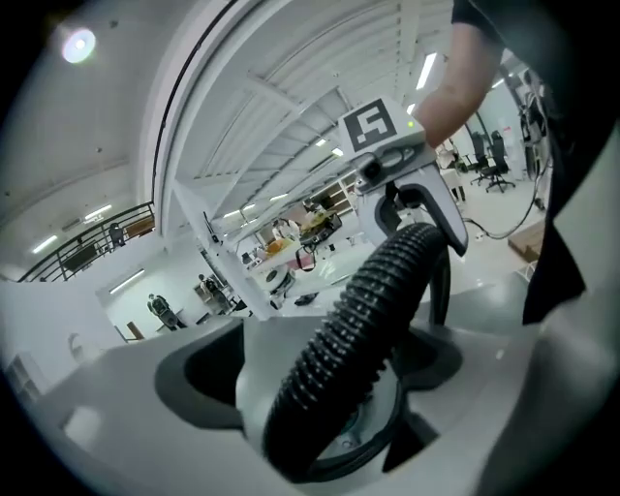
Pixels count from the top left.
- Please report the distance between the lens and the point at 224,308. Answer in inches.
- 159.6 in.
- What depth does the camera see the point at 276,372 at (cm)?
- Approximately 102.1 cm.
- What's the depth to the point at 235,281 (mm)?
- 1726 mm, roughly.
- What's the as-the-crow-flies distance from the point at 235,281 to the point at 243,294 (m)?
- Best guess: 0.217 m.
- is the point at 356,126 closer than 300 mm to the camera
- Yep
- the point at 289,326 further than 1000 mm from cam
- Yep
